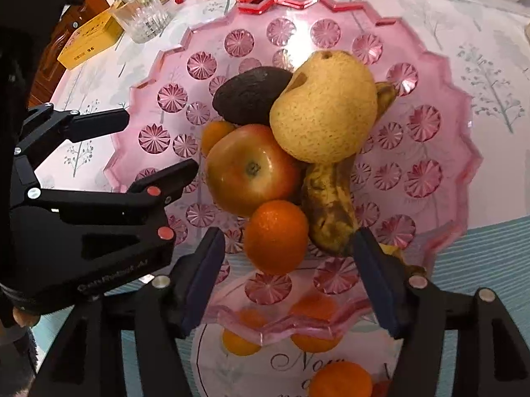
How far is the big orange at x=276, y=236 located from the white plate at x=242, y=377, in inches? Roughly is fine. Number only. 6
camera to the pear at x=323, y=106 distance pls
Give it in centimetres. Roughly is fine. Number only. 13
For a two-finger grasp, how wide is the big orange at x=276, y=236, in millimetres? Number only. 36
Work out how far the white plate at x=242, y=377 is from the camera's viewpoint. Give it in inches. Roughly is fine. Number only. 6
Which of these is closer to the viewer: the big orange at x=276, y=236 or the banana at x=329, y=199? big orange
